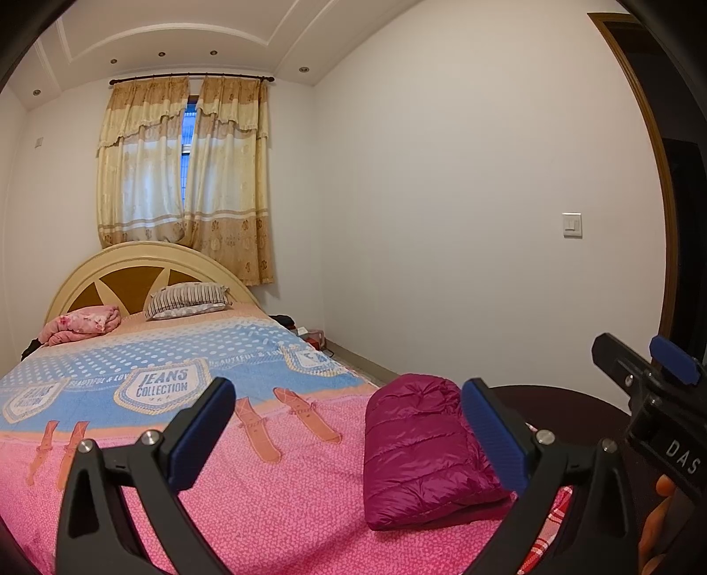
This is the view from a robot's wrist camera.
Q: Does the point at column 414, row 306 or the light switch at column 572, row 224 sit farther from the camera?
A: The point at column 414, row 306 is further.
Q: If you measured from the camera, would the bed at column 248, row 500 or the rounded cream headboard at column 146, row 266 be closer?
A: The bed is nearer the lens.
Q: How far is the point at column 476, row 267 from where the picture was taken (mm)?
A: The depth is 1190 millimeters.
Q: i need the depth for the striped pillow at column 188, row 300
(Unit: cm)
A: Somewhere near 157.6 centimeters.
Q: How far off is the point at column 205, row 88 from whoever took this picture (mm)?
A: Close to 1556 millimeters.
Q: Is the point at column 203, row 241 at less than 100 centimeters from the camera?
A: Nope.
